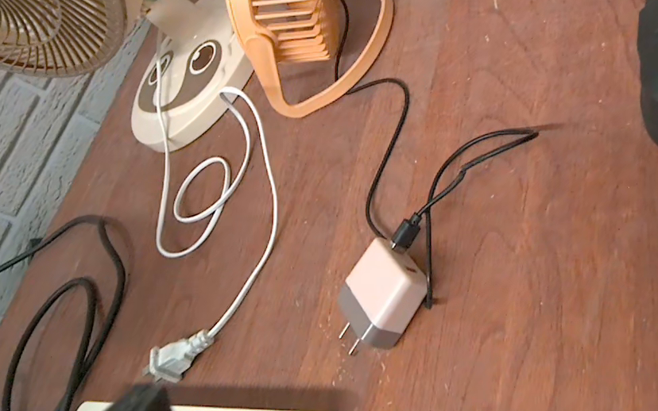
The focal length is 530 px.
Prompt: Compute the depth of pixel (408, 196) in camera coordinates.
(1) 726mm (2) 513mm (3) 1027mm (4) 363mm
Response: 4

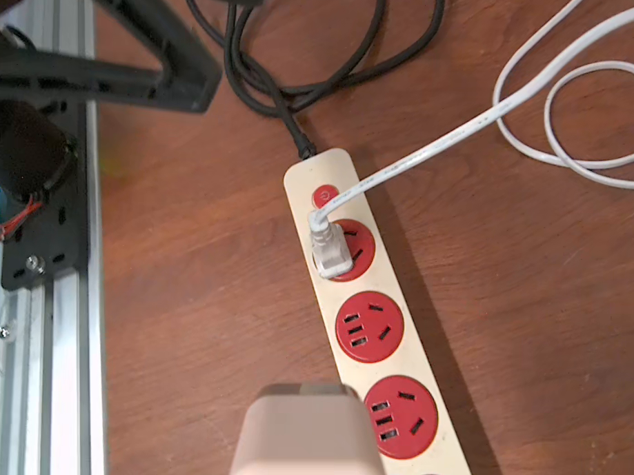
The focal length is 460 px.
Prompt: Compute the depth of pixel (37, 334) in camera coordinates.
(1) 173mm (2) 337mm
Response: 2

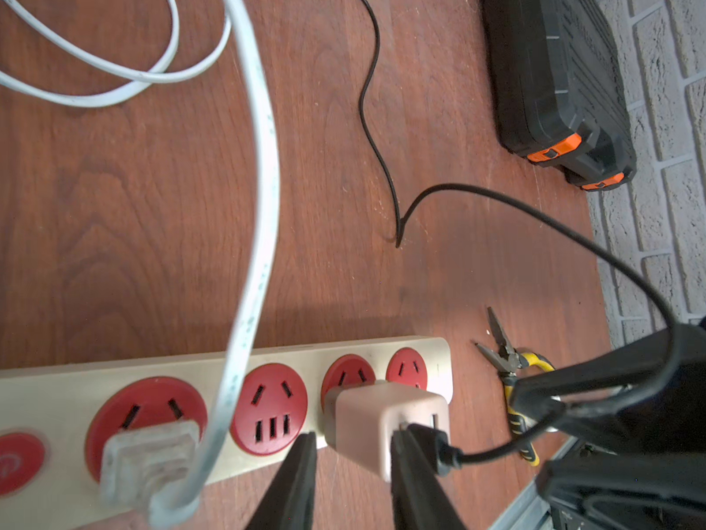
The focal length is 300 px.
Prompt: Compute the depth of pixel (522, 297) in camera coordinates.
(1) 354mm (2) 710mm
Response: 1

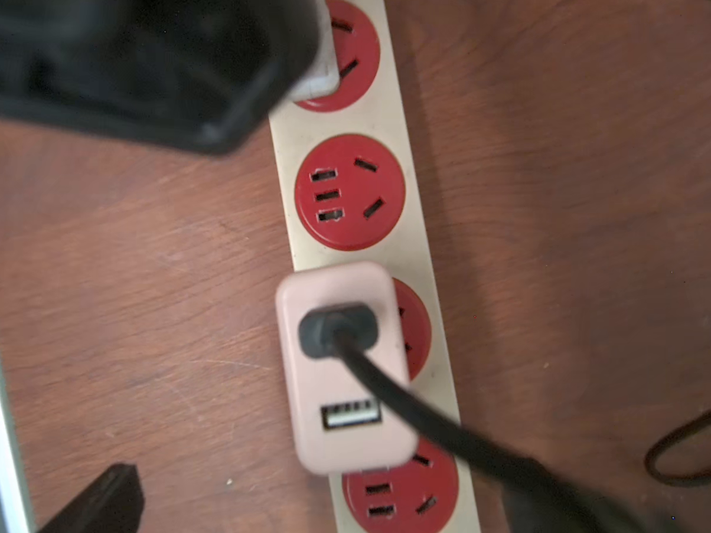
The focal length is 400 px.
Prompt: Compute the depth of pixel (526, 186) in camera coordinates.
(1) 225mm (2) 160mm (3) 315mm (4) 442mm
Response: 2

